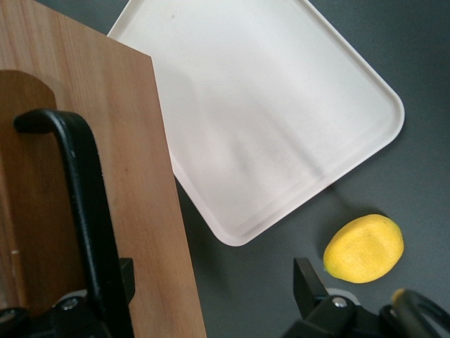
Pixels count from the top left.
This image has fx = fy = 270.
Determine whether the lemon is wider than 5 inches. No.
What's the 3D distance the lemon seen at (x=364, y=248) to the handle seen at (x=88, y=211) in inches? 10.1 inches.
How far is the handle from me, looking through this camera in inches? 4.0 inches.
